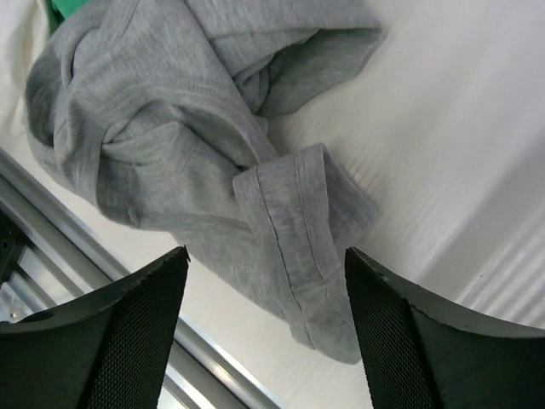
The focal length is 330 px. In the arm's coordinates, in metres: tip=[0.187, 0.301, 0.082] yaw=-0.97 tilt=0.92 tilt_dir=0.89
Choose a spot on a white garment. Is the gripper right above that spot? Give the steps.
White garment: pixel (23, 17)
Spot straight below the gripper: (280, 246)
Gap right in the image ≈ -0.197 m
Gap up in the image ≈ 0.155 m
Image right, in the arm's axes = (cos(yaw), sin(yaw)) = (cos(-0.97), sin(-0.97)) = (0.565, -0.825)
Image up, in the arm's axes = (-sin(yaw), cos(yaw)) = (0.825, 0.565)
Move = gap right × image right + gap up × image up = -0.197 × (0.565, -0.825) + 0.155 × (0.825, 0.565) = (0.017, 0.250) m
Target = tip + move = (0.187, 0.301) + (0.017, 0.250) = (0.204, 0.551) m
Distance to move = √(0.017² + 0.250²) = 0.251 m
Lined up (within 0.02 m)? 0.251 ≥ 0.02, so no
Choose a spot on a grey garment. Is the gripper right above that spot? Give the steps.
Grey garment: pixel (150, 94)
Spot straight below the gripper: (280, 246)
Gap right in the image ≈ -0.069 m
Gap up in the image ≈ 0.081 m
Image right, in the arm's axes = (cos(yaw), sin(yaw)) = (cos(-0.97), sin(-0.97)) = (0.565, -0.825)
Image up, in the arm's axes = (-sin(yaw), cos(yaw)) = (0.825, 0.565)
Move = gap right × image right + gap up × image up = -0.069 × (0.565, -0.825) + 0.081 × (0.825, 0.565) = (0.028, 0.103) m
Target = tip + move = (0.187, 0.301) + (0.028, 0.103) = (0.215, 0.404) m
Distance to move = √(0.028² + 0.103²) = 0.107 m
Lined up (within 0.02 m)? 0.107 ≥ 0.02, so no
